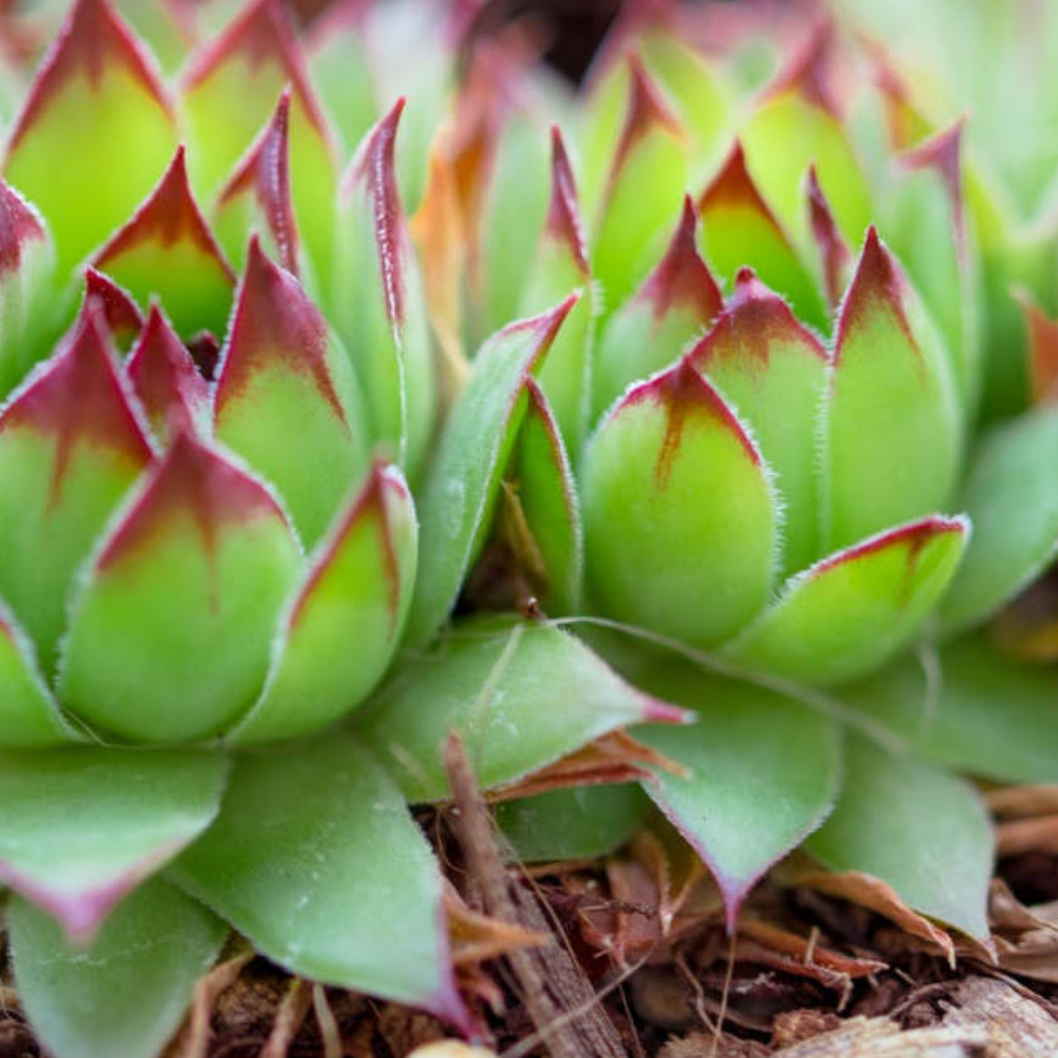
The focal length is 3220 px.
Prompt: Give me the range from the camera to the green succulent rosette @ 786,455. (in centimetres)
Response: Estimated at 19.8 centimetres.

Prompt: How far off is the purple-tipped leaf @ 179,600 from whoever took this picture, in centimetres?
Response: 18.3 centimetres, roughly.

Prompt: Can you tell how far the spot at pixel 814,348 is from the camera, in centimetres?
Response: Around 19.5 centimetres.

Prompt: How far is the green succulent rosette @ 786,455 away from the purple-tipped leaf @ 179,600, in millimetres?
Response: ~40 millimetres

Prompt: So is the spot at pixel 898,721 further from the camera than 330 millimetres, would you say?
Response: no

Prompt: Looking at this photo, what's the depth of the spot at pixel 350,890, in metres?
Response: The camera is 0.186 metres from the spot at pixel 350,890.

